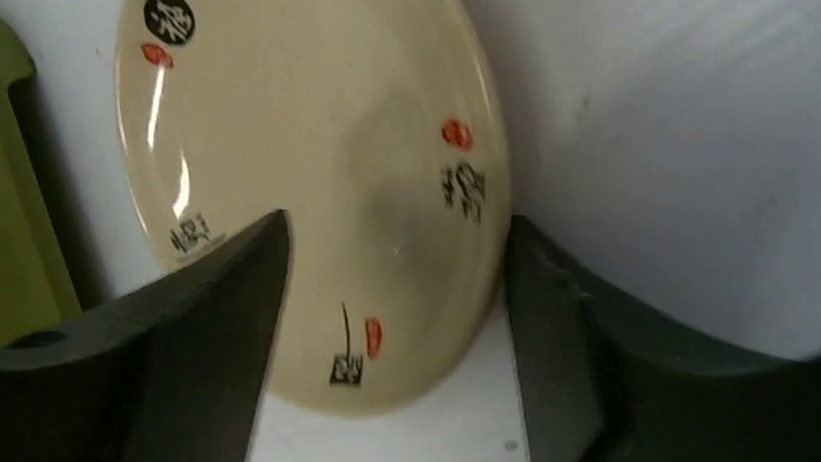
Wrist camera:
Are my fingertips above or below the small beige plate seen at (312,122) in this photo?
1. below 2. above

1.

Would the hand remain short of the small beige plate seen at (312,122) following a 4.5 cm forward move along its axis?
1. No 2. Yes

1.

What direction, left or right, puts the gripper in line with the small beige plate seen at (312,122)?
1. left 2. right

1.

